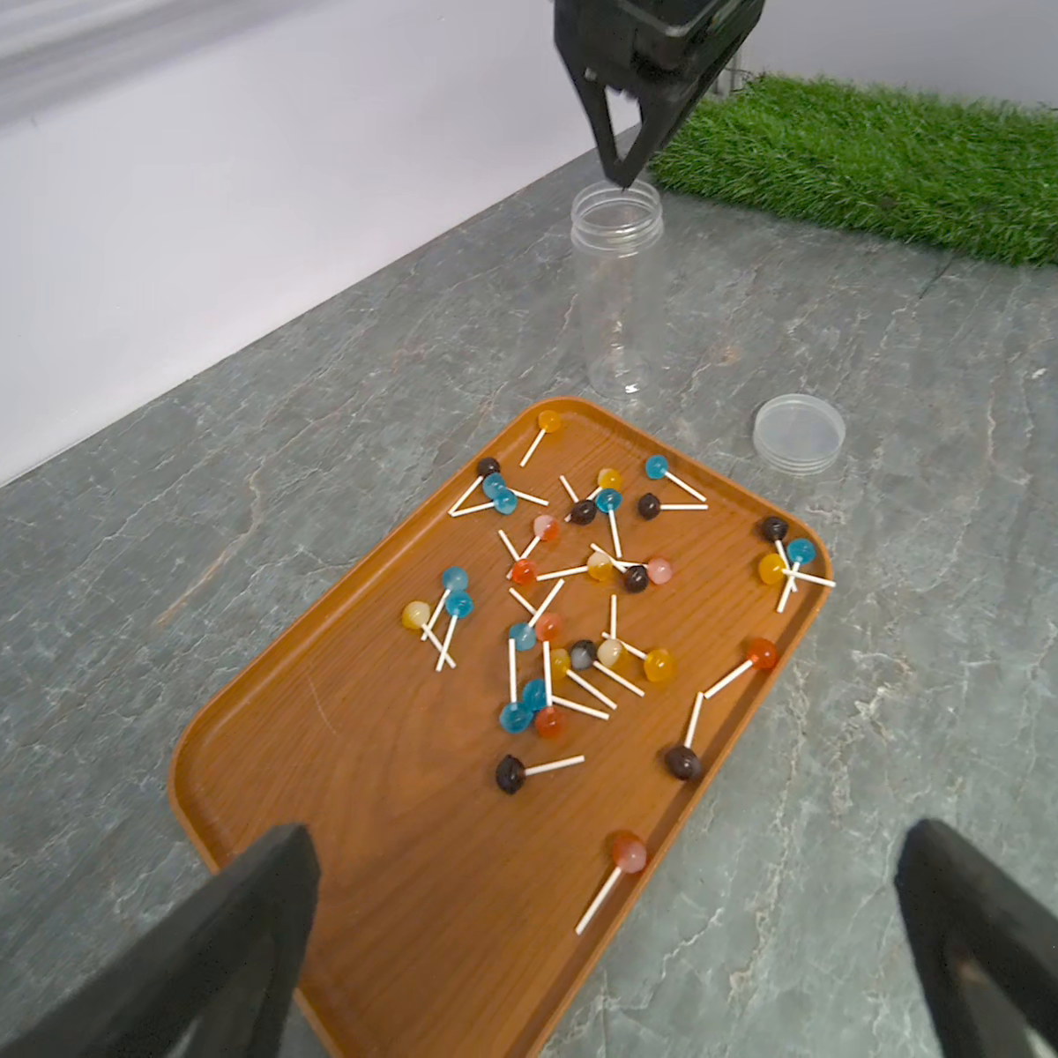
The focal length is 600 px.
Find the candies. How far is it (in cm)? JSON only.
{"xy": [551, 627], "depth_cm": 31.4}
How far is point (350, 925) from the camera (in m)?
0.255
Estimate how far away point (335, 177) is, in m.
0.497
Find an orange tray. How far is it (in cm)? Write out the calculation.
Location: (382, 778)
Endpoints: (301, 617), (667, 852)
Span in the image = sqrt((667 - 301)^2 + (852 - 617)^2) = 435 px
True span: about 22.6 cm
Depth = focal length * true span / span in the image = 600 * 22.6 / 435 = 31.2 cm
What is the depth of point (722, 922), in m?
0.246
